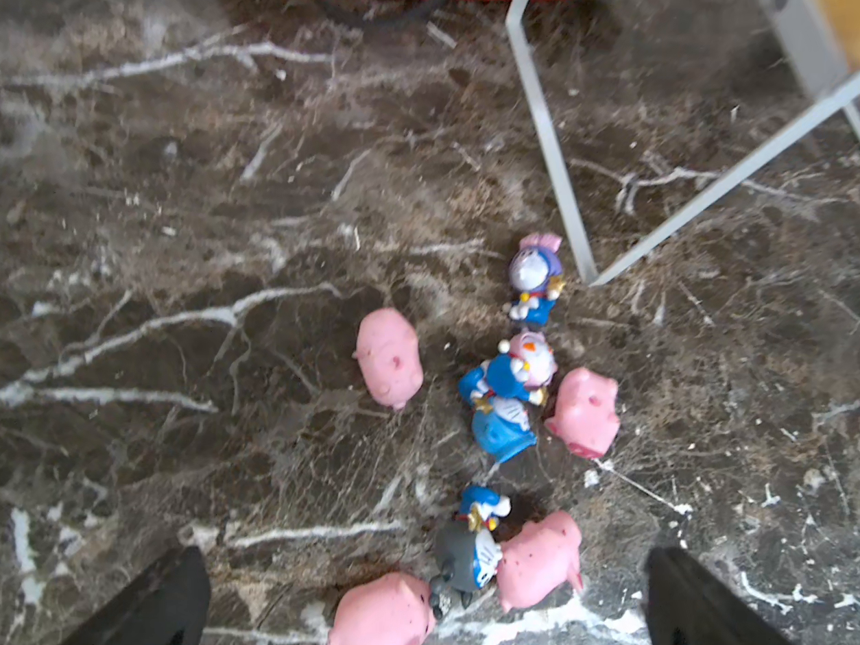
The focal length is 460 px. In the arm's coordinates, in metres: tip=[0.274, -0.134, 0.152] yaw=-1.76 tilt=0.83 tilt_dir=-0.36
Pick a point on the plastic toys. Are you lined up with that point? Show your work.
Plastic toys: pixel (505, 428)
Spot straight below the gripper: (372, 520)
Gap right in the image ≈ 0.062 m
Gap up in the image ≈ 0.040 m
Image right, in the arm's axes = (cos(yaw), sin(yaw)) = (cos(-1.76), sin(-1.76)) = (-0.188, -0.982)
Image up, in the arm's axes = (-sin(yaw), cos(yaw)) = (0.982, -0.188)
Move = gap right × image right + gap up × image up = 0.062 × (-0.188, -0.982) + 0.040 × (0.982, -0.188) = (0.028, -0.068) m
New position = tip + move = (0.274, -0.134) + (0.028, -0.068) = (0.302, -0.202) m
Length of the move = √(0.028² + (-0.068)²) = 0.074 m
Lined up (within 0.02 m)? 0.074 ≥ 0.02, so no
